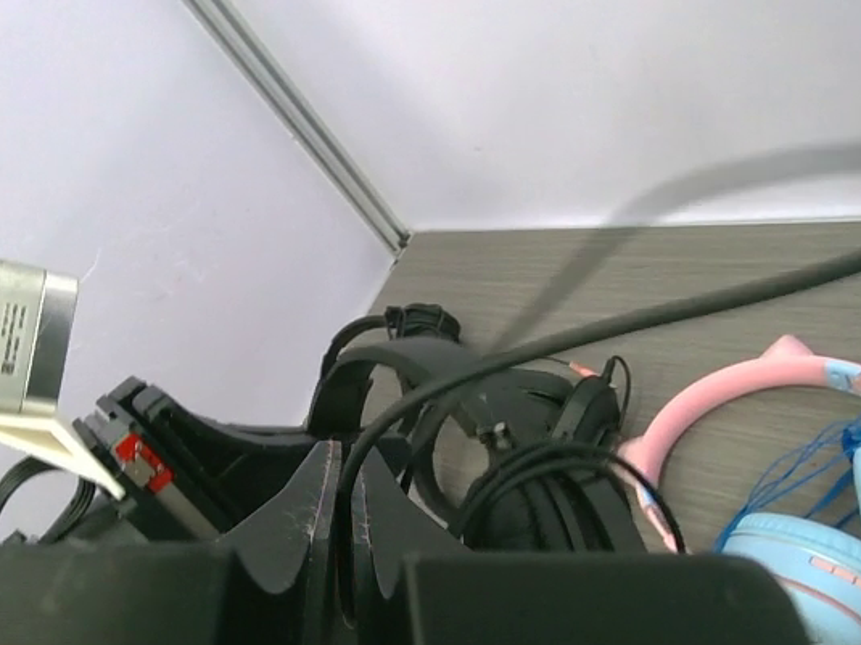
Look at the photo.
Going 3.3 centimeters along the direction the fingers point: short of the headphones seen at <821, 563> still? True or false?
True
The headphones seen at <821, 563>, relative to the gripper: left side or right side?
Right
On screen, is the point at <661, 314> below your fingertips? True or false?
False
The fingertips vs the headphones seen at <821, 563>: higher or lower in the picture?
Higher
